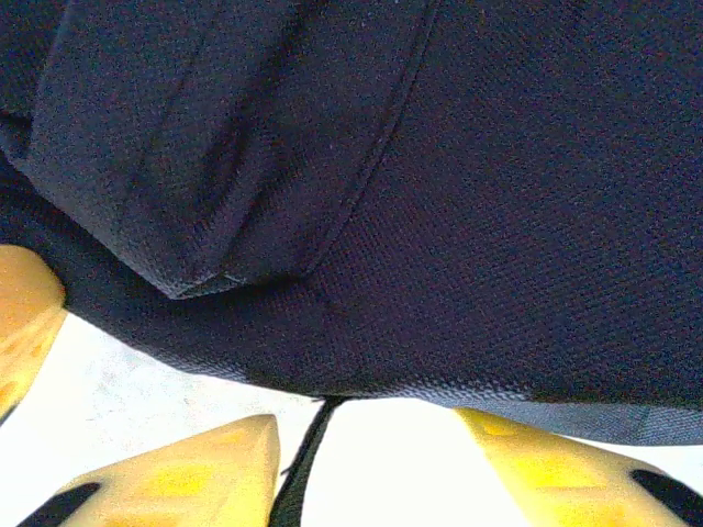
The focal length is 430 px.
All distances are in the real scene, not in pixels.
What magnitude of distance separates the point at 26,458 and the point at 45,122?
26.8cm

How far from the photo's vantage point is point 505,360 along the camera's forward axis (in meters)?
0.079

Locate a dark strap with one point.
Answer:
[299, 467]

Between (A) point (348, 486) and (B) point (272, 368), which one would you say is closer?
(B) point (272, 368)

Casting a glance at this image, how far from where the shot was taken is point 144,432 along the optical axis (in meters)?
0.233

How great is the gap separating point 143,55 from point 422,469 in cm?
18.8

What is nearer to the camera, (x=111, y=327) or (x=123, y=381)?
(x=111, y=327)

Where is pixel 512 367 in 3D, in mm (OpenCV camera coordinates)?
(29, 19, 78)

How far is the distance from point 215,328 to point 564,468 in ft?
0.236

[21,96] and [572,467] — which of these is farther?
[21,96]

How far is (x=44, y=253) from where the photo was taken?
0.316 ft

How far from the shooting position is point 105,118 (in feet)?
0.247

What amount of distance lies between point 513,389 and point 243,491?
0.050m

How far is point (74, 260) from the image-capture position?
9.5cm

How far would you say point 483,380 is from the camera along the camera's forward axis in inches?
3.14

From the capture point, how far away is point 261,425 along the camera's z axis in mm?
83

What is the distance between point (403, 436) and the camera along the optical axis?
19.5 centimetres

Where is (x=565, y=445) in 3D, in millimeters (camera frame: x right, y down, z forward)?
(36, 31, 72)
